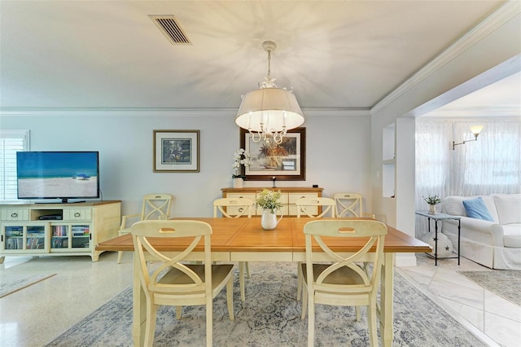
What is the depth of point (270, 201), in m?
1.909
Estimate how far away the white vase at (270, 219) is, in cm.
190.3
